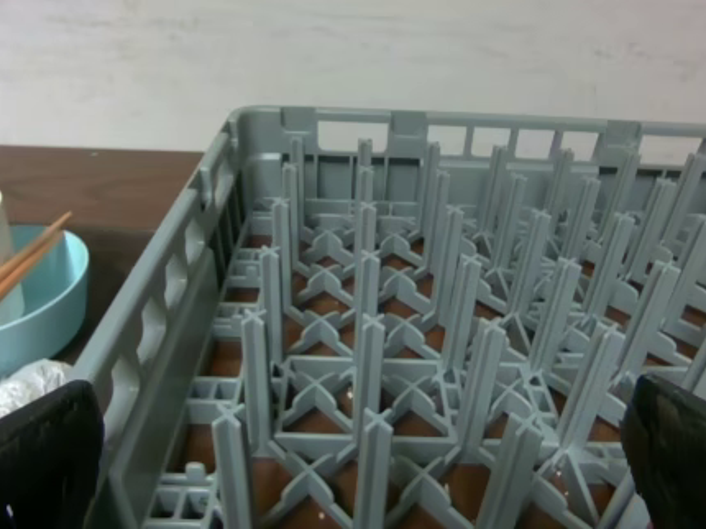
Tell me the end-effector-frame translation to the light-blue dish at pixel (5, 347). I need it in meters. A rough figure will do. Left: 0.19 m, then down: 0.10 m, then forward: 0.16 m
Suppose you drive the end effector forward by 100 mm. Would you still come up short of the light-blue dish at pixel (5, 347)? Yes
